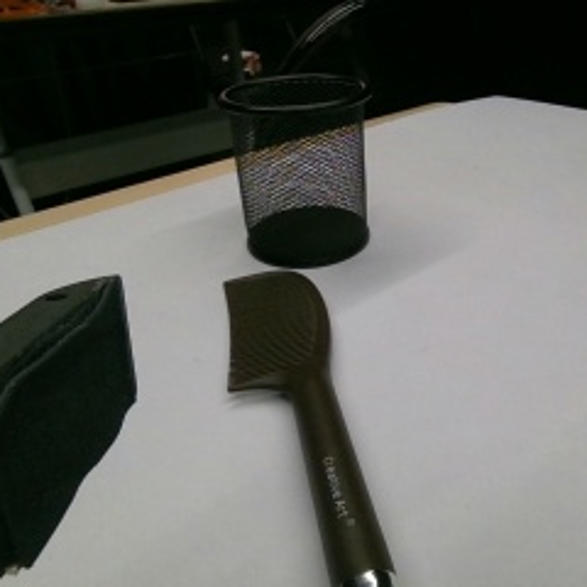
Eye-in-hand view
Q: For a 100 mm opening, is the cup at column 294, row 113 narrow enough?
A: yes
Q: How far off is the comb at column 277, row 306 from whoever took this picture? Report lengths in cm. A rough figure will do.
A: 28 cm
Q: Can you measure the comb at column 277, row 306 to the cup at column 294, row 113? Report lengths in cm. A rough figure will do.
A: 10 cm
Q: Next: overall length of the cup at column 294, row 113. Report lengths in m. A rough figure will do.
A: 0.12 m
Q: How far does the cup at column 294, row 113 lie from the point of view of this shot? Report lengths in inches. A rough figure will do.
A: 11 in
